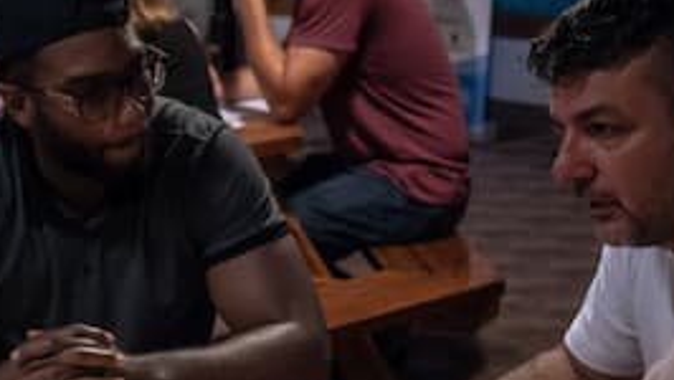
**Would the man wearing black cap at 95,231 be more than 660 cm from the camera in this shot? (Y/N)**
N.

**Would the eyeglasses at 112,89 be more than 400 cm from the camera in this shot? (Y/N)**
N.

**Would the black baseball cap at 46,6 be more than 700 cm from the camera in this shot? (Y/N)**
N.

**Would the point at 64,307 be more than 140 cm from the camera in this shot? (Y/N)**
Y.

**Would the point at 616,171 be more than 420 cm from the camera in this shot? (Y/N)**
N.

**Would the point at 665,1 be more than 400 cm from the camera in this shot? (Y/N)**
N.

